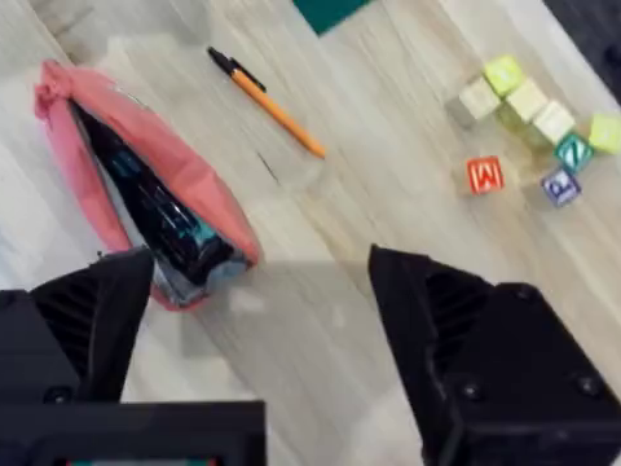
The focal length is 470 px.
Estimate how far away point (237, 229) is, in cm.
35.7
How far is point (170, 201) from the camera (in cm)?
39.7
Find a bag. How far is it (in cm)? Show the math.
Pixel: (168, 162)
Endpoints: (41, 83), (226, 278)
Size in pixels = sqrt((226 - 41)**2 + (278 - 83)**2) = 269 px
Actual size ~ 20.4 cm
Depth = focal length * actual size / size in pixels = 470 * 20.4 / 269 = 35.6 cm
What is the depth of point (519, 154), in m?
0.452
